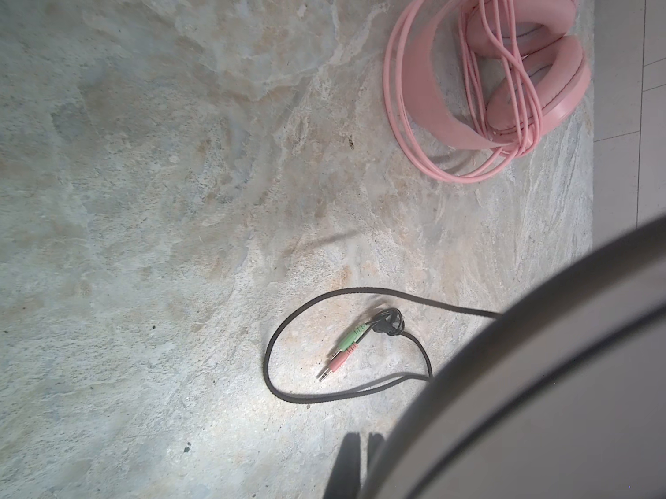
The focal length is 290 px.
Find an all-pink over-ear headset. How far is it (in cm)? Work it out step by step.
Location: (538, 94)
Opposite edges: (384, 89), (586, 89)
Apparent span = 586 - 384 = 202 px
True span ~ 20.9 cm
Depth = focal length * true span / apparent span = 290 * 20.9 / 202 = 30.0 cm
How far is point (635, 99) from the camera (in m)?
0.530
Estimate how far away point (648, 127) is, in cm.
52.7
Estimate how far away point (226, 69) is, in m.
0.219
